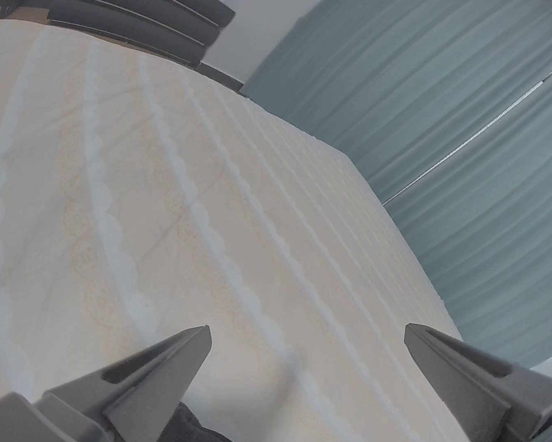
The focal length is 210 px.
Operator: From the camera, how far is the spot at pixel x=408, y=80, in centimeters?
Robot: 104.5 centimeters
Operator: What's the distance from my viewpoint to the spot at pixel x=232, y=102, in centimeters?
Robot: 40.2 centimeters
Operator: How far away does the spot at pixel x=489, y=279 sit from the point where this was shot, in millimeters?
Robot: 865 millimeters
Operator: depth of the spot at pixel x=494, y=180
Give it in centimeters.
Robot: 81.4 centimeters
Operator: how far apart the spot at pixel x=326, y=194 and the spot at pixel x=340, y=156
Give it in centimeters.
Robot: 56.5 centimeters
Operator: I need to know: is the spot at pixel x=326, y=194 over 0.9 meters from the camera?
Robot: no
